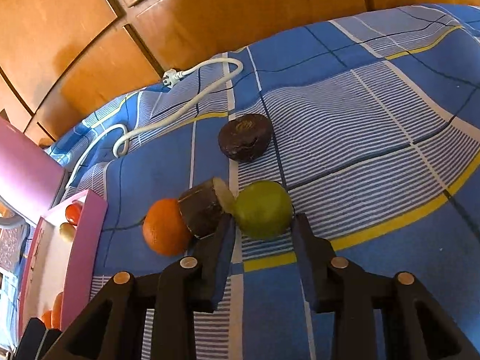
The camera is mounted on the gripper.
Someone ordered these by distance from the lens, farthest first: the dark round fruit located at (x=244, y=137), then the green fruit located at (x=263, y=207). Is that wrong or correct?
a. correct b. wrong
a. correct
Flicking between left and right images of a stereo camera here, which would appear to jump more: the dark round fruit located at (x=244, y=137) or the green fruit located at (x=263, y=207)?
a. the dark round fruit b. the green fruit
b. the green fruit
